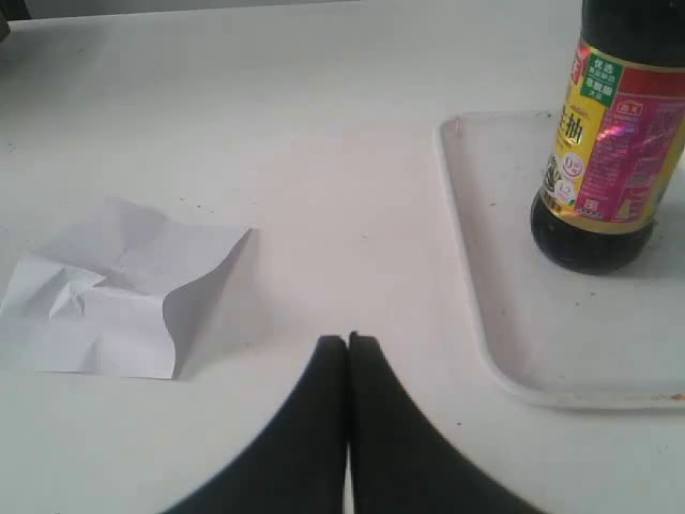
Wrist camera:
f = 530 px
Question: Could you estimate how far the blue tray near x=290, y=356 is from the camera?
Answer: Blue tray not visible

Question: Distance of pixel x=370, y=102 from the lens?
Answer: ~47.6 centimetres

